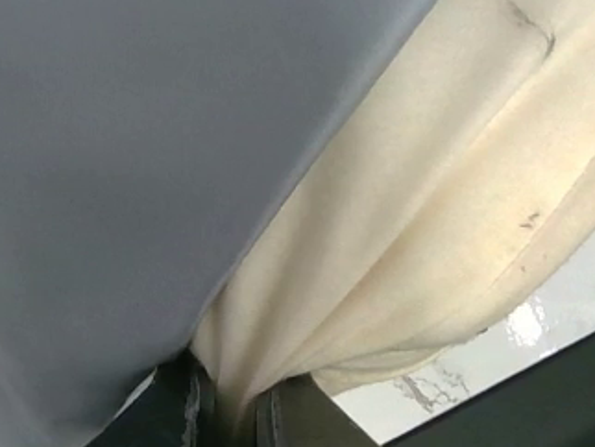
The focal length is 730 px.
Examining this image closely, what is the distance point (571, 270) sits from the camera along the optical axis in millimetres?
369

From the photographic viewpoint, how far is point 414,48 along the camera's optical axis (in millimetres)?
115

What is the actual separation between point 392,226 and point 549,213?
0.027 metres

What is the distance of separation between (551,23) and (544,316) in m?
0.270

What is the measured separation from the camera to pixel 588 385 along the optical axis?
37.0cm

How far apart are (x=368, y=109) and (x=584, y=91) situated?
36 mm

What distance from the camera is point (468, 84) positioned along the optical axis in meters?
0.115

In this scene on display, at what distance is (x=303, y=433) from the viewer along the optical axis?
0.284 feet

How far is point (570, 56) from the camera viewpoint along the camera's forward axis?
119 mm

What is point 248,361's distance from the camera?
0.112 meters

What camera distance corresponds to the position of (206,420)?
0.305 feet

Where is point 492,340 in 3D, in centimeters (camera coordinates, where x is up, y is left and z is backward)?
(-5.7, -9.3, -35.3)

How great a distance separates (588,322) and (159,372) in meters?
0.310

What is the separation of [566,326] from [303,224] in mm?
292

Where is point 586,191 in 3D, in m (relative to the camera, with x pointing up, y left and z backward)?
(0.005, -0.047, -0.122)

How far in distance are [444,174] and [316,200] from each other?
0.066ft

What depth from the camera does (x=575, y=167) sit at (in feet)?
0.396

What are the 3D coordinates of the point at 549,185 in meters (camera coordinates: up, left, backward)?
(0.006, -0.040, -0.119)
